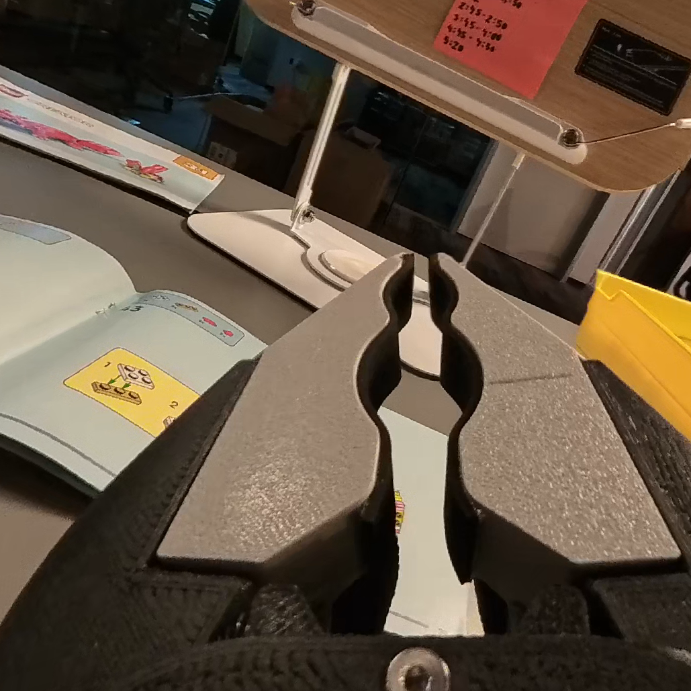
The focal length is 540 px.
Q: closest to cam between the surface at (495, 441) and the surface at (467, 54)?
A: the surface at (495, 441)
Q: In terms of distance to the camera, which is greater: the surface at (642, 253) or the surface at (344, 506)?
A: the surface at (642, 253)
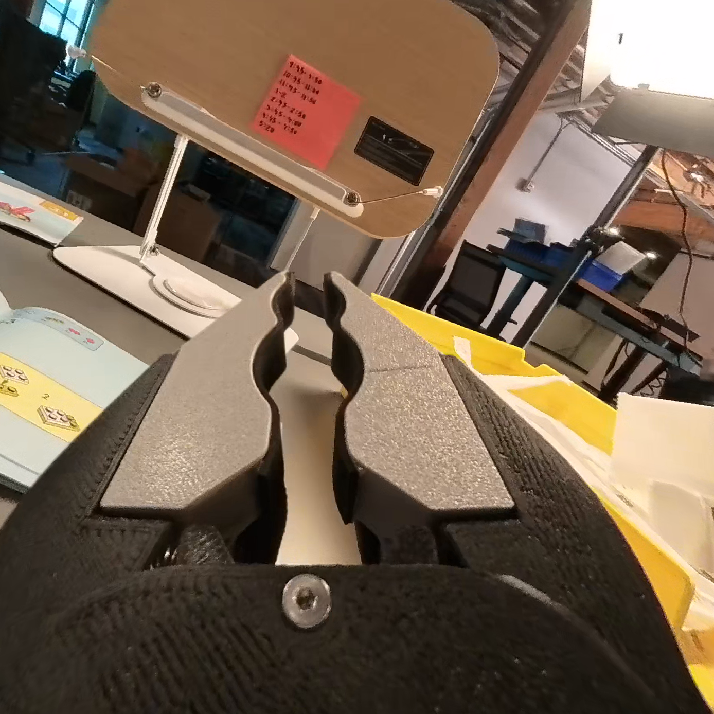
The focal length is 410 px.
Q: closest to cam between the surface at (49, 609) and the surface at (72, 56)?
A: the surface at (49, 609)
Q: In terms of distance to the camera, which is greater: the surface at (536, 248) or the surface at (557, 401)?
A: the surface at (536, 248)
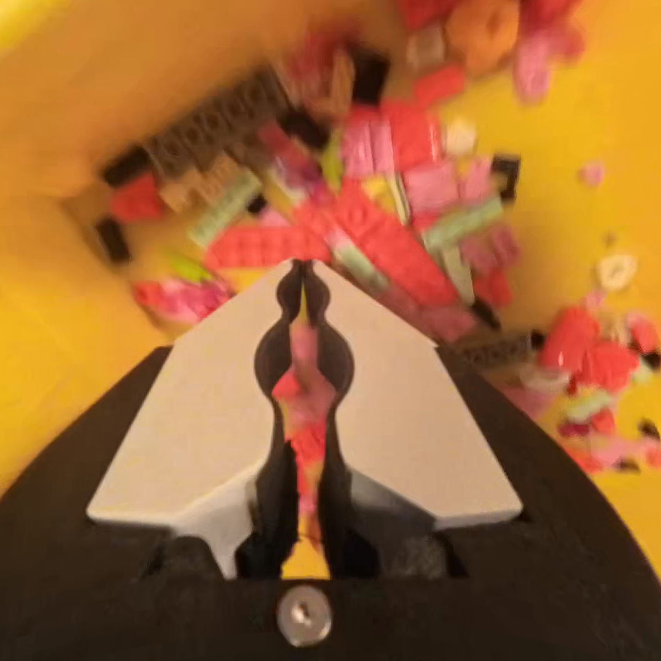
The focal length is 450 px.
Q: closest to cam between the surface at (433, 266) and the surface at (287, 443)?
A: the surface at (433, 266)
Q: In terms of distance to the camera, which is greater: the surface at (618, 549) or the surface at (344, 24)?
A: the surface at (344, 24)
